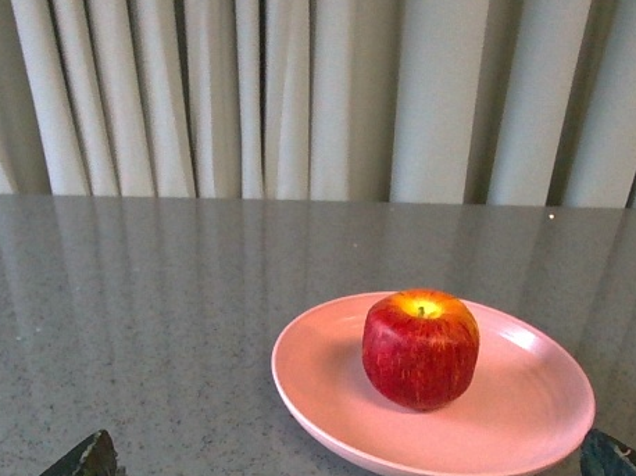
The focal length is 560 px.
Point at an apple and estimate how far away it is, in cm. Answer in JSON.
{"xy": [421, 347], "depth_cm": 30.3}
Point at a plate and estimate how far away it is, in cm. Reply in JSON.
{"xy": [497, 425], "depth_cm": 32.9}
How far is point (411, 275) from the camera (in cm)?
53.0
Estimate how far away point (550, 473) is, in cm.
30.1
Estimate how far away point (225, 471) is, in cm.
29.9
